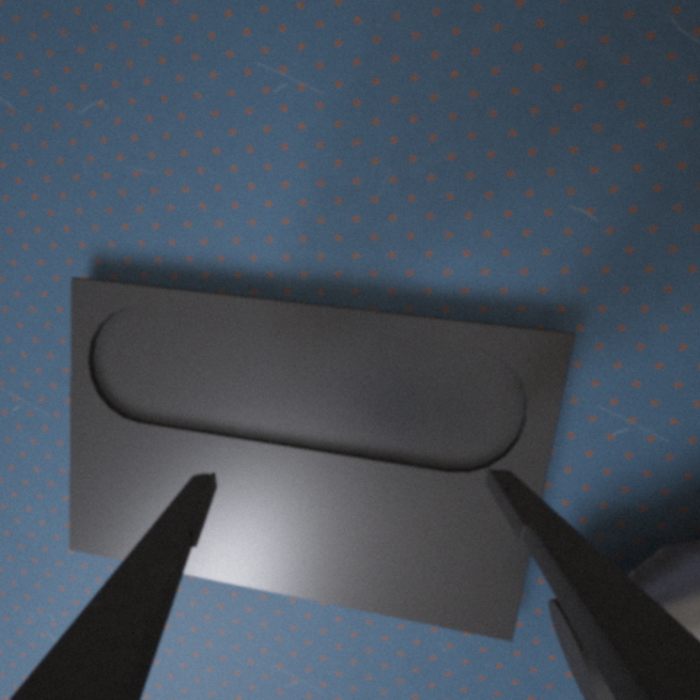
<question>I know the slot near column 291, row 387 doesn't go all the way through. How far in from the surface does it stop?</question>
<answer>0.3 cm</answer>
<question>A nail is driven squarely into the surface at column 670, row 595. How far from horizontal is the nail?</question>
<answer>10°</answer>
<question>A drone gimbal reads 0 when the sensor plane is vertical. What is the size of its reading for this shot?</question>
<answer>81°</answer>
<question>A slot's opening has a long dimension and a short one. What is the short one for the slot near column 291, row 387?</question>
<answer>4.7 cm</answer>
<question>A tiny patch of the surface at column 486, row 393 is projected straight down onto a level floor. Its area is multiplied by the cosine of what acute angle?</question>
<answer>0°</answer>
